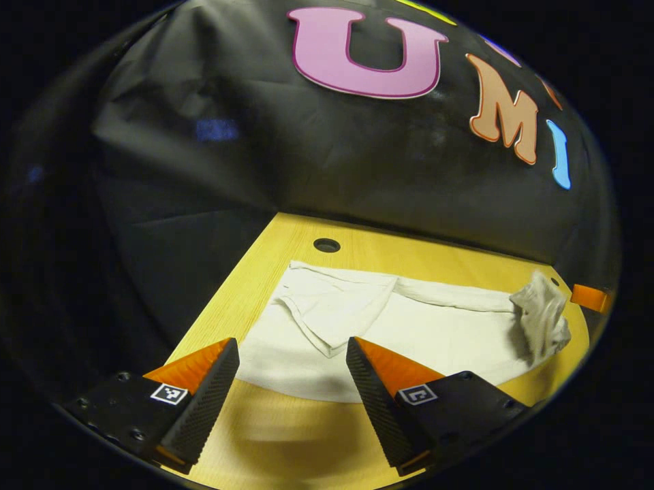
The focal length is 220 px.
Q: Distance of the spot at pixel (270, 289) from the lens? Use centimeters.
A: 30.7 cm
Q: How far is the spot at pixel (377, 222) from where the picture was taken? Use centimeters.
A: 52.1 cm
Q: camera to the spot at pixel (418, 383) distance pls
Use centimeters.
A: 8.0 cm
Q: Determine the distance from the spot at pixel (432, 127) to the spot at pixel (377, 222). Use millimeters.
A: 289 mm
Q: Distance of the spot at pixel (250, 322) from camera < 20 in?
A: yes
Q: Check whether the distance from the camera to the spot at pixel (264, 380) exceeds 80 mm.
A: yes
